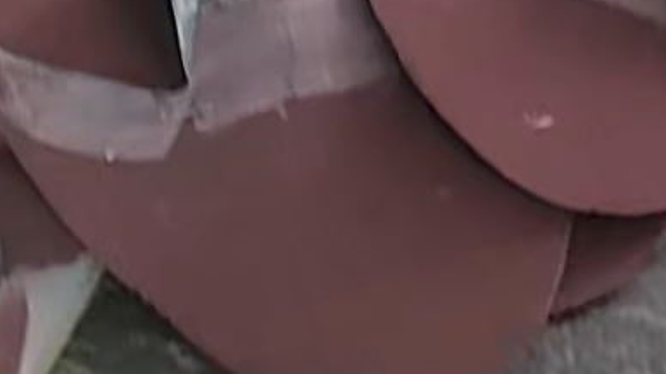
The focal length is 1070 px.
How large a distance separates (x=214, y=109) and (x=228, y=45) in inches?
0.95

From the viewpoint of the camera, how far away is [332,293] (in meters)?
0.36

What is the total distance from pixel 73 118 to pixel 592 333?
0.19 metres

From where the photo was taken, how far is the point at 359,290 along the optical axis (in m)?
0.37

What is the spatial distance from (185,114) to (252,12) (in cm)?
4.5

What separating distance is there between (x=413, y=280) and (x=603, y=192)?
0.08 metres

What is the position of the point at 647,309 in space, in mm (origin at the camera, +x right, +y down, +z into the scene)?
(110, 43, 380)

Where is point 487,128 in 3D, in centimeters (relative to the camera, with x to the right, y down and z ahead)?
(5.6, -2.1, 39.1)

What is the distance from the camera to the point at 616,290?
383mm

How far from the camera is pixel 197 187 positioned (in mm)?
373

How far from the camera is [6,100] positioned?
0.36 metres

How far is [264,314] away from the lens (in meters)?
0.36

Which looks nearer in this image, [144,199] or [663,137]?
[144,199]

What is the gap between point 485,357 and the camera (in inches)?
14.18

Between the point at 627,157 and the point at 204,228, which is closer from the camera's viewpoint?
the point at 204,228

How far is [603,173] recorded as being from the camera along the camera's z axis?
396mm

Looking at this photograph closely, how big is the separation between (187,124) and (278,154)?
0.03 metres

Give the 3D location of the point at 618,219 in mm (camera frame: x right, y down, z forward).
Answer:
(103, 12, 389)

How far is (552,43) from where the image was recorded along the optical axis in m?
0.43

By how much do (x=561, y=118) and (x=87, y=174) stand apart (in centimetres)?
17.5

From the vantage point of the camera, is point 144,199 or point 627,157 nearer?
point 144,199
